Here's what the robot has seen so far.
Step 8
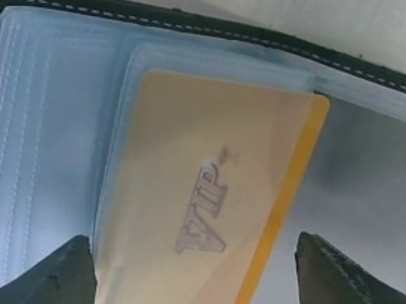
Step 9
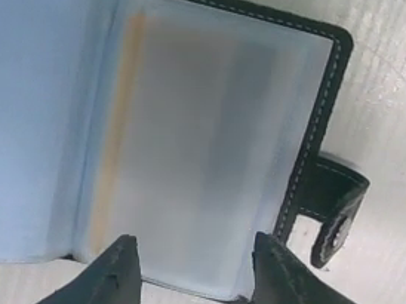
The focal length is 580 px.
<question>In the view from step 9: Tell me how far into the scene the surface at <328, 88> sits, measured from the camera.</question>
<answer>184 millimetres</answer>
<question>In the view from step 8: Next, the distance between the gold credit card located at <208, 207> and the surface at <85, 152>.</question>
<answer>34 millimetres</answer>
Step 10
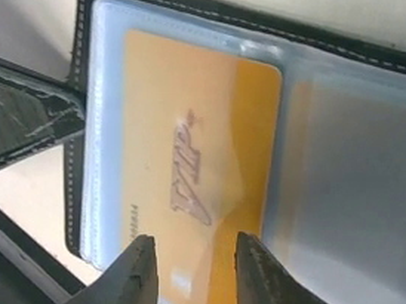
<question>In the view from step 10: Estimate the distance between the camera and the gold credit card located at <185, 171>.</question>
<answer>167 millimetres</answer>
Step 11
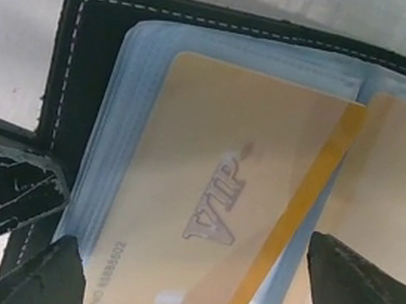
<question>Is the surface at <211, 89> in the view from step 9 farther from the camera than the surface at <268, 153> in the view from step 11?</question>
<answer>yep</answer>
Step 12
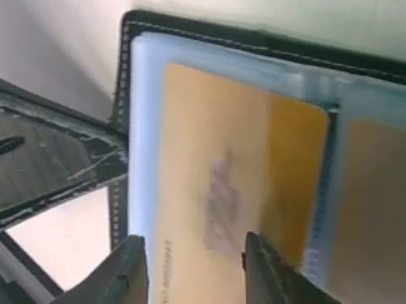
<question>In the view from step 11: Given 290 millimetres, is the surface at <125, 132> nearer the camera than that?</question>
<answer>yep</answer>
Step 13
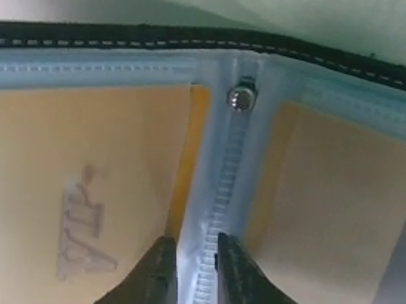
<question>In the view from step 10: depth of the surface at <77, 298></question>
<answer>99 millimetres</answer>
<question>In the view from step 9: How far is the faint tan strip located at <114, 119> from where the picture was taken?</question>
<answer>190 millimetres</answer>
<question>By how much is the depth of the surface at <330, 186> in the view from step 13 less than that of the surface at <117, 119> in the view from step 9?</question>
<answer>55 millimetres</answer>
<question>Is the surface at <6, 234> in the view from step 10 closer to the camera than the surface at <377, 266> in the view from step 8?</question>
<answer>nope</answer>
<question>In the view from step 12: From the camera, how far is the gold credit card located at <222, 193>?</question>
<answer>164 millimetres</answer>
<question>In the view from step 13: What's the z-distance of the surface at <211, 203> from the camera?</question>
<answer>149 millimetres</answer>
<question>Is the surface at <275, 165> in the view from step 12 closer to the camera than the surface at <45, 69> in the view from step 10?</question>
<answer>yep</answer>
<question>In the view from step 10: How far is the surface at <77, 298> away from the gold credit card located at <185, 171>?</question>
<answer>73 millimetres</answer>
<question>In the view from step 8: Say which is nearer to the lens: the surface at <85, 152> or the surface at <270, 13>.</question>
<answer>the surface at <85, 152></answer>
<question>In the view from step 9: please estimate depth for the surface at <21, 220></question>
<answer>189 millimetres</answer>
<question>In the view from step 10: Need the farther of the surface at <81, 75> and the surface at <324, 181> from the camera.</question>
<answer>the surface at <81, 75></answer>
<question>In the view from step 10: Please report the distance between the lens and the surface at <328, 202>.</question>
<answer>141 millimetres</answer>
